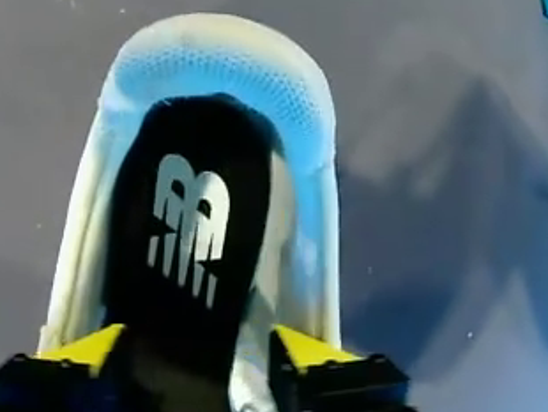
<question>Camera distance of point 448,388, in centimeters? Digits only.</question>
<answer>22.5</answer>
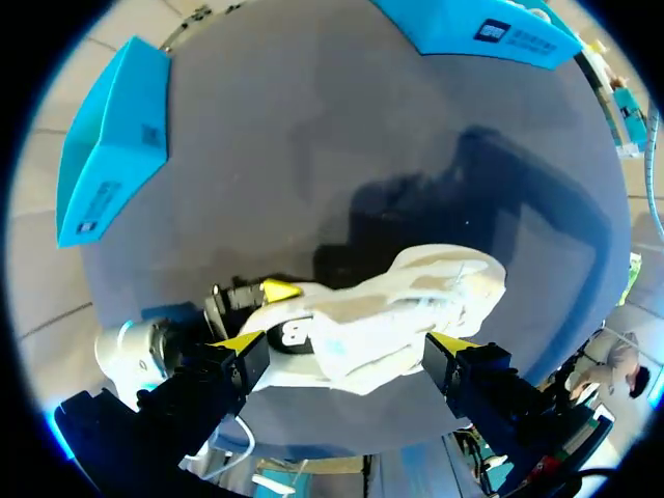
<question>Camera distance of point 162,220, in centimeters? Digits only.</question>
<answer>24.7</answer>
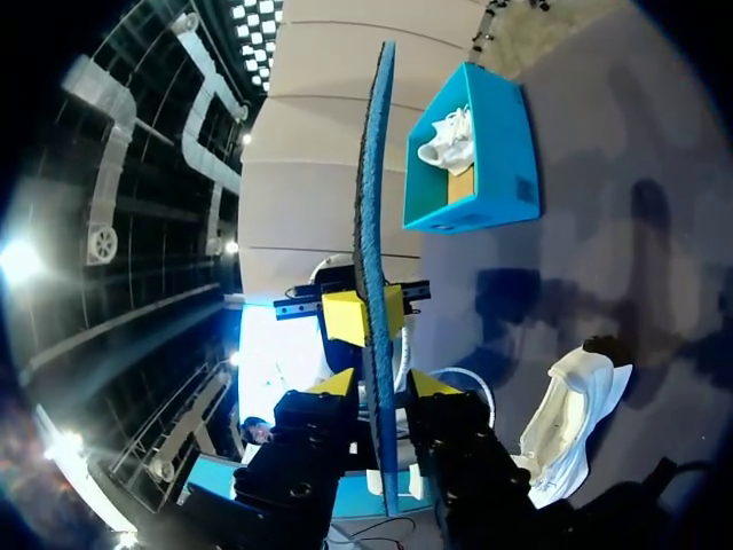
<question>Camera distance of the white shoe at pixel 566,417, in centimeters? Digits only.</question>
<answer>22.0</answer>
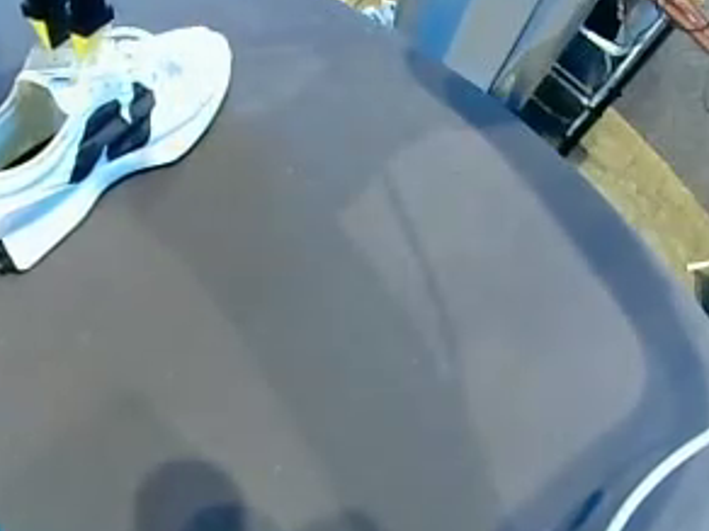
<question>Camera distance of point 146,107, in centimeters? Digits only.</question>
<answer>37.1</answer>
